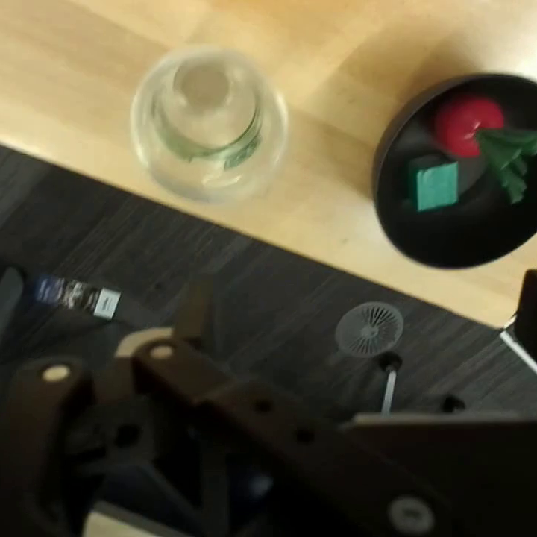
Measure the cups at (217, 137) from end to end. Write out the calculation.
Real span ≈ 12.7 cm
Edges: (153, 69), (262, 185)
Span in the image = √((262 - 153)² + (185 - 69)²) = 159 px
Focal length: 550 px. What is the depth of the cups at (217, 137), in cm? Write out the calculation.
Distance = focal length · real span / span in the image = 550 · 12.7 / 159 = 43.9 cm
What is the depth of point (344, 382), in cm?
161.3
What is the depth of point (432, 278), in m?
0.547
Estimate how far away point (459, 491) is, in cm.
8.0
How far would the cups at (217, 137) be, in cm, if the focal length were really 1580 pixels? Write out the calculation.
Distance = focal length · real span / span in the image = 1580 · 12.7 / 159 = 126.2 cm
